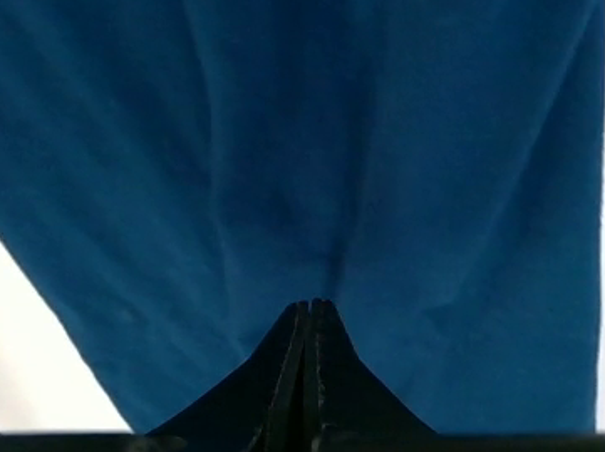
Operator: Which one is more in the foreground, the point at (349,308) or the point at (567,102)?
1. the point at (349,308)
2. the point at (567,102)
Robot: 2.
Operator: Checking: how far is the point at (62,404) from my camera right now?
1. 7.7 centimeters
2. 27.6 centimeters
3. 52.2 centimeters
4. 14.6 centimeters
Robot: 2.
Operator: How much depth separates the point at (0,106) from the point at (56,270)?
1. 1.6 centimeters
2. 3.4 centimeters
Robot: 2.
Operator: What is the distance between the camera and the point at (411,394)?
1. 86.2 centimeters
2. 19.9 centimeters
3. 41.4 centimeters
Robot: 2.
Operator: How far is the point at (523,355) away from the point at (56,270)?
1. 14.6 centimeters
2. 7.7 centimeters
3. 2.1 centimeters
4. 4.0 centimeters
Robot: 1.
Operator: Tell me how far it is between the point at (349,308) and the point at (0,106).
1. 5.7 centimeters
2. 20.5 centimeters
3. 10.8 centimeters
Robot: 3.
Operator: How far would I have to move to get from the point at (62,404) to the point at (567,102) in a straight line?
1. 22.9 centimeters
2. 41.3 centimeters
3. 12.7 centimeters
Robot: 1.
